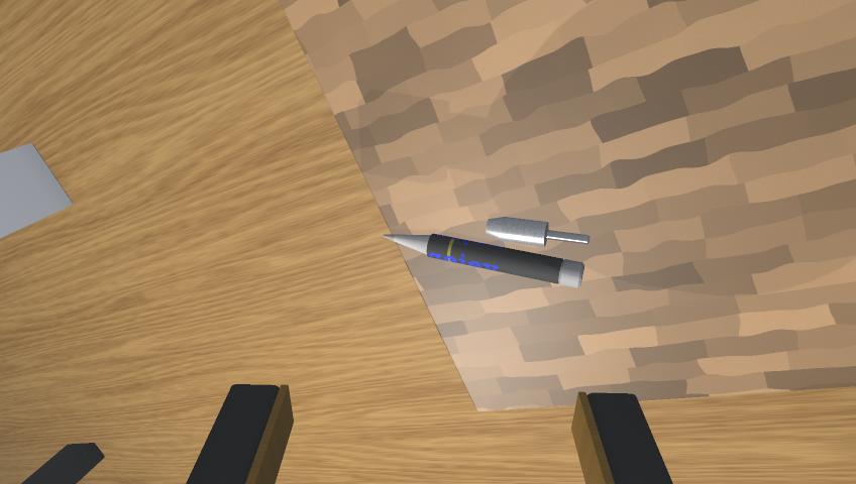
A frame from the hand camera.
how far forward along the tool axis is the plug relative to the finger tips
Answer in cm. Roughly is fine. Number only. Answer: 11
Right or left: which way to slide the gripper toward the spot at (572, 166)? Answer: right
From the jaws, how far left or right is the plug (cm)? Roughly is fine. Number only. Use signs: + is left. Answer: -4
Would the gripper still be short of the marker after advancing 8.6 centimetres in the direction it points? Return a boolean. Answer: True
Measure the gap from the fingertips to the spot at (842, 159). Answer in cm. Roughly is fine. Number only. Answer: 17
